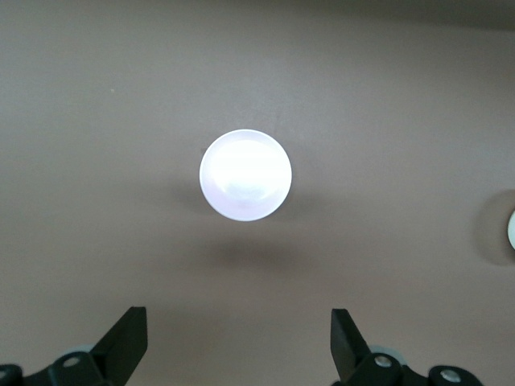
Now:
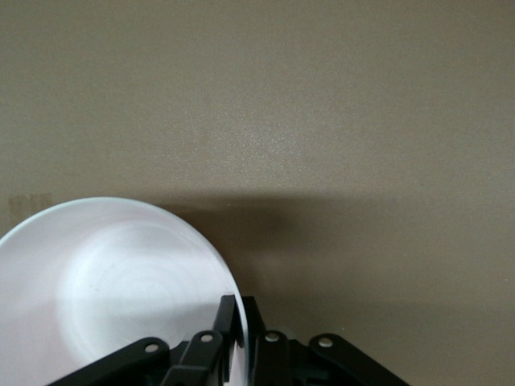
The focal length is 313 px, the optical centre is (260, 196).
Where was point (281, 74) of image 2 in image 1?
[306, 110]
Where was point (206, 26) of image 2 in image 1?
[280, 90]
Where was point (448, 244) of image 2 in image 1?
[363, 178]
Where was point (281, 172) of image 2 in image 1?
[303, 147]
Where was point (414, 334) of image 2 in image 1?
[347, 211]
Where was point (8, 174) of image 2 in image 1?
[202, 141]
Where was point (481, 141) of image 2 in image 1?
[379, 140]
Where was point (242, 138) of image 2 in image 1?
[290, 133]
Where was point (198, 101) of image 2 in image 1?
[274, 118]
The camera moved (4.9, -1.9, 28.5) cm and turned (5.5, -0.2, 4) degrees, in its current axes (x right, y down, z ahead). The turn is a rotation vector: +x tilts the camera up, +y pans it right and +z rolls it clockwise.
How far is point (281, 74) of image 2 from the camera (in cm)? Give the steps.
Same point in image 1: (306, 110)
Lens distortion: small
Corrected for the turn = (306, 110) rotated by (-5.5, 0.2, -4) degrees = (301, 139)
Parallax in y = 139 - 74 = 65 px
Pixels from centre = 139 - 196 = -57 px
Depth = (focal length · move down - pixels from centre · move ahead) / parallax = (313 · (-1.9) - (-57) · 28.5) / 65 = (-594.7 - (-1624.5)) / 65 = 1029.8 / 65 = 15.8 cm
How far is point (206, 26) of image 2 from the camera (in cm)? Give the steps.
Same point in image 1: (280, 90)
Lens distortion: small
Corrected for the turn = (280, 90) rotated by (-5.5, 0.2, -4) degrees = (274, 121)
Parallax in y = 121 - 26 = 95 px
Pixels from centre = 121 - 196 = -75 px
Depth = (focal length · move down - pixels from centre · move ahead) / parallax = (313 · (-1.9) - (-75) · 28.5) / 95 = (-594.7 - (-2137.5)) / 95 = 1542.8 / 95 = 16.2 cm
